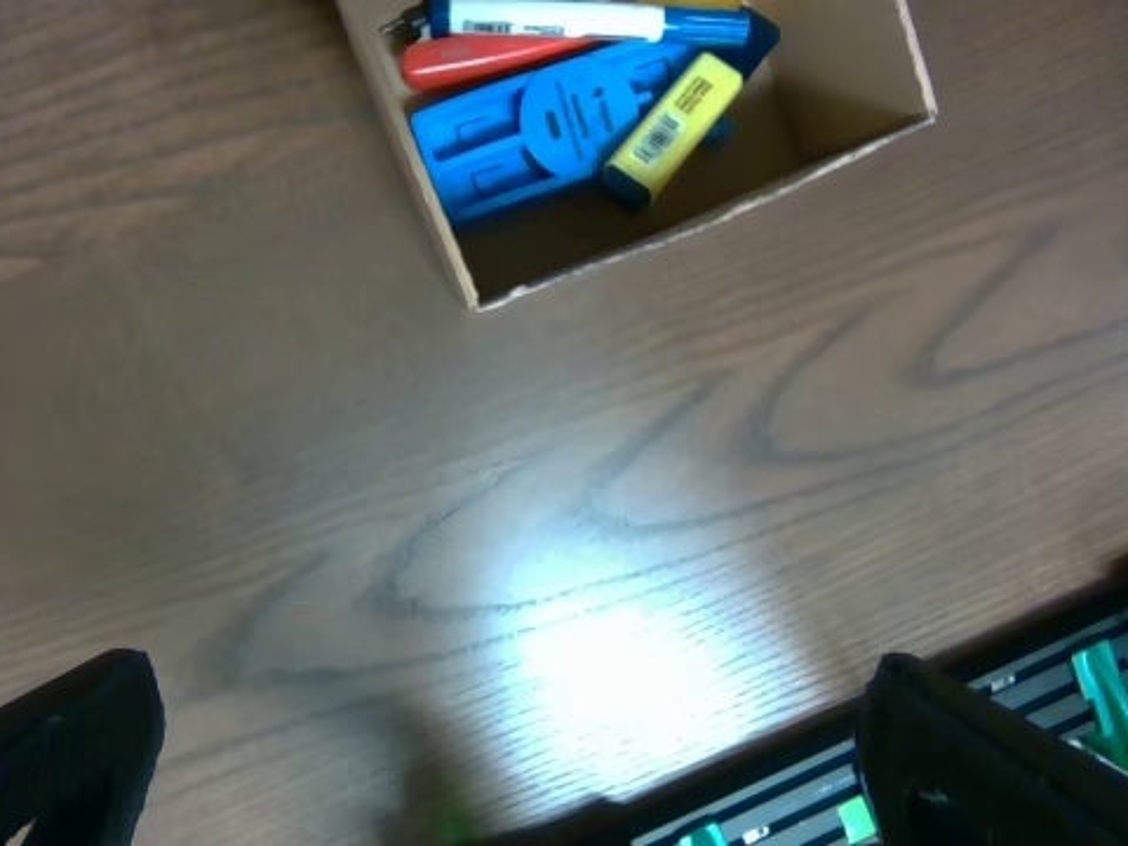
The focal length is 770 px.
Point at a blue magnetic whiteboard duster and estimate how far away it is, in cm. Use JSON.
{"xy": [515, 139], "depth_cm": 34.2}
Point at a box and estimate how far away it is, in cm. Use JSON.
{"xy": [835, 97], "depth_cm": 33.5}
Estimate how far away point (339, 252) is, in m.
0.37
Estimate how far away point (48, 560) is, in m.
0.37
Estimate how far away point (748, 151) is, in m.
0.38
